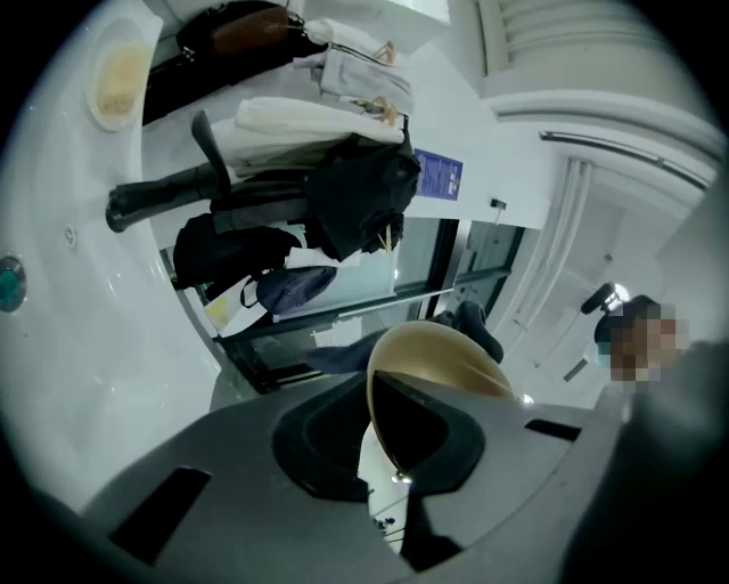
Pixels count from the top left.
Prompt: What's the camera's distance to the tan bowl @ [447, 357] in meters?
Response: 0.13

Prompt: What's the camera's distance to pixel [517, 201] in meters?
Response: 1.47

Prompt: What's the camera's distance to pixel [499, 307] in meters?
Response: 3.18

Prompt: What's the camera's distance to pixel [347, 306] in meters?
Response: 1.72

